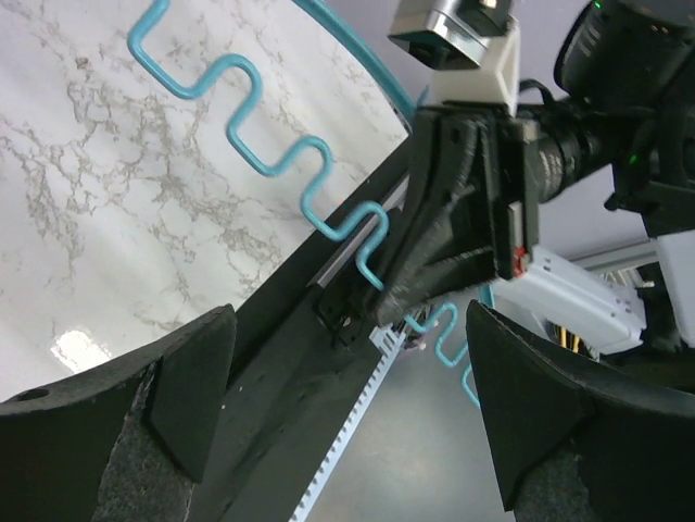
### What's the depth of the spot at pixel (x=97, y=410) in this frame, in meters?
0.071

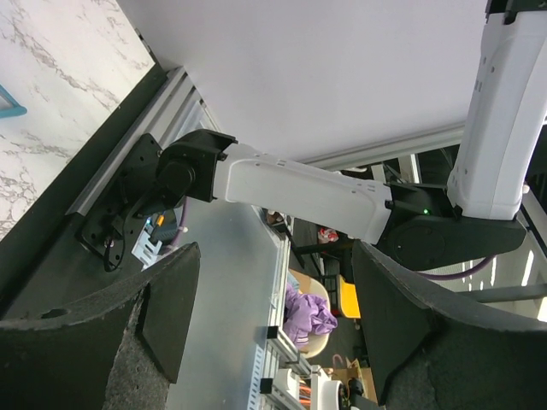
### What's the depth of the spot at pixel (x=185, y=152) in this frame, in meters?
0.371

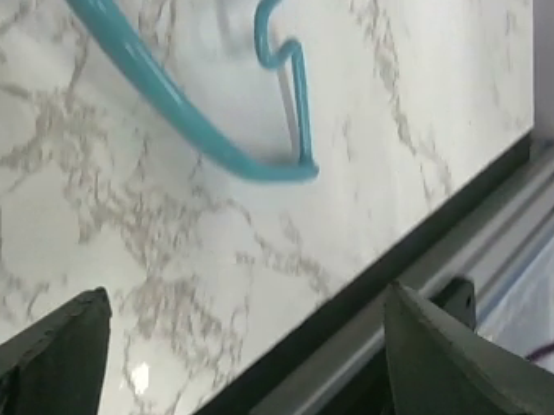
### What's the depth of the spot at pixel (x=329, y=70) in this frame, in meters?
0.271

